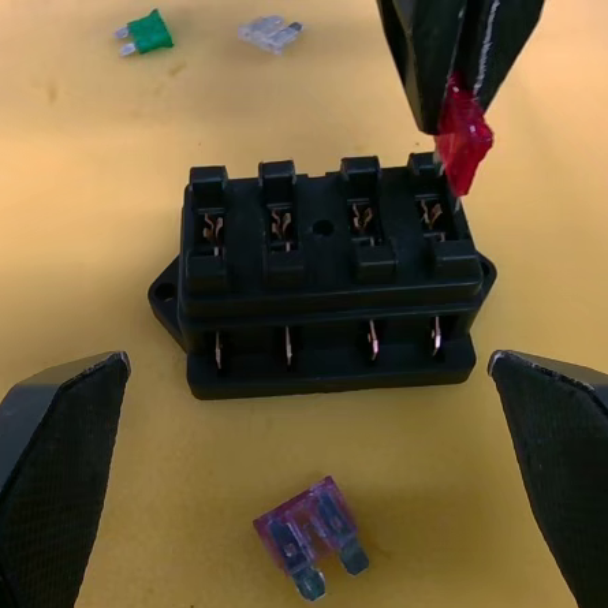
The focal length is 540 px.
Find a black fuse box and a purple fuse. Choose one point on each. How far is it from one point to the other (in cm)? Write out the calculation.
Black fuse box: at (325, 279), depth ≈ 11.3 cm
Purple fuse: at (312, 534), depth ≈ 10.9 cm
Difference in the image plane ≈ 5.2 cm
Depth difference = 11.3 - 10.9 = 0.4 cm
Total distance = √(difference in the image plane² + depth difference²) = √(5.2² + 0.4²) = 5.2 cm
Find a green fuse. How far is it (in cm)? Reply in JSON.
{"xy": [146, 33], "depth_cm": 19.6}
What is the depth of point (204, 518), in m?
0.116
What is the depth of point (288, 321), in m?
0.114
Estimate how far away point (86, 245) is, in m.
0.156
